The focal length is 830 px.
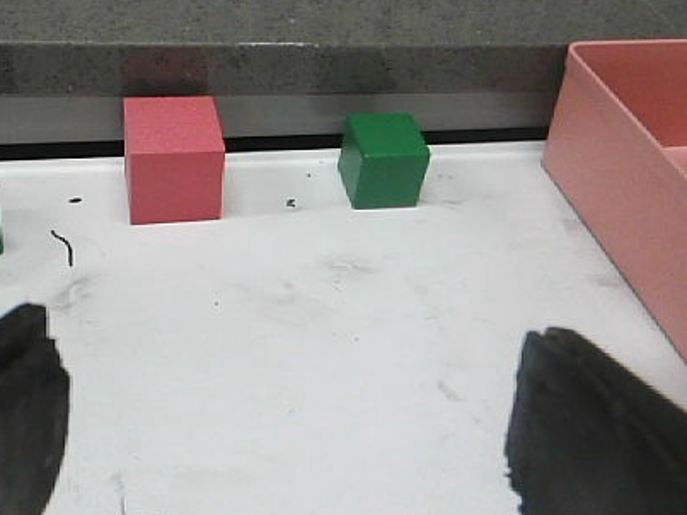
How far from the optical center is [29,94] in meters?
0.540

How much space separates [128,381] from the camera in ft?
1.512

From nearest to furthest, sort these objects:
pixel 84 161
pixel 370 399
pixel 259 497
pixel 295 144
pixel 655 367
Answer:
pixel 259 497, pixel 370 399, pixel 655 367, pixel 84 161, pixel 295 144

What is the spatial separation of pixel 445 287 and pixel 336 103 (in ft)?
0.526

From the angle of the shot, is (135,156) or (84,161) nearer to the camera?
(135,156)

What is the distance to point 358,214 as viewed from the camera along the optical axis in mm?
589

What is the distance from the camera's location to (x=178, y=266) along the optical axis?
0.527m

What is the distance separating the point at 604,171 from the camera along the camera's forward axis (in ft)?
1.904

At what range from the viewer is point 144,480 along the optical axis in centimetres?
42.2

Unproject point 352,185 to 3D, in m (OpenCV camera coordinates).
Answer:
(0.006, -0.051, 0.589)

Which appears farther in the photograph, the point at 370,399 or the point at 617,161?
the point at 617,161

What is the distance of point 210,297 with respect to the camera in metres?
0.513

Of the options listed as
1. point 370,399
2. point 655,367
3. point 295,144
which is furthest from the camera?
point 295,144

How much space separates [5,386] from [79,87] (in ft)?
1.605

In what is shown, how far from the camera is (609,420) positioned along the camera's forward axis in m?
0.092

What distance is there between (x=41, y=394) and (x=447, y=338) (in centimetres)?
43.2

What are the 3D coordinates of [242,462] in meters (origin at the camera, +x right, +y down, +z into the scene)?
(-0.052, 0.104, 0.438)

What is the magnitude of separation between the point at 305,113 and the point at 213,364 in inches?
8.50

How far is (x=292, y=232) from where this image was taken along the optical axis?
0.564 metres

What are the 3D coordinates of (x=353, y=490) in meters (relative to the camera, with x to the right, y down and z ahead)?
(0.005, 0.117, 0.437)

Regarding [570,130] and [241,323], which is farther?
[570,130]

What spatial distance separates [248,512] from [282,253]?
0.597 ft

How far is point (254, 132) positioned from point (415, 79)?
12.4 cm
